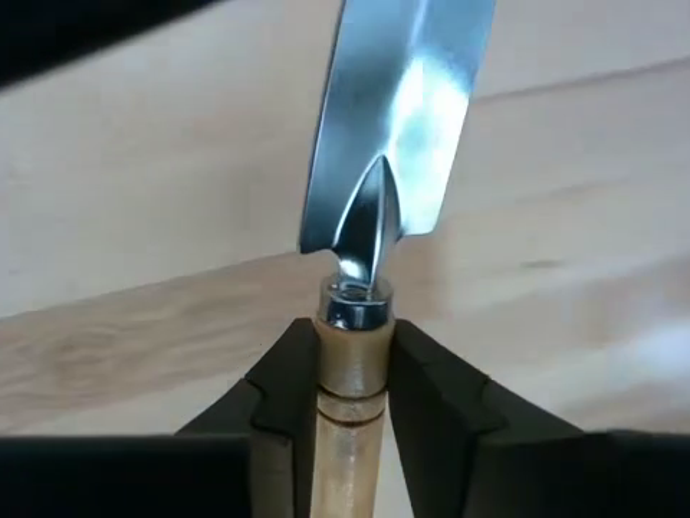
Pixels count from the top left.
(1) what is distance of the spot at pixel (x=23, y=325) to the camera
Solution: Depth: 15.4 centimeters.
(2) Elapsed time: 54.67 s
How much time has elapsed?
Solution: The elapsed time is 54.67 s.
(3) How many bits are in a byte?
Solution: Eight bits
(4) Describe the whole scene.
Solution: Two dark gripper fingers grasp the light wooden handle of a tool, whose shiny flat metal blade points toward the top of the picture. Behind it is a pale wood-grained surface with a bright reflection on the right. A dark shape fills the top left corner.
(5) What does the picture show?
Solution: A black gripper holds a tool with a wooden handle and a shiny metal blade above a light wooden surface.
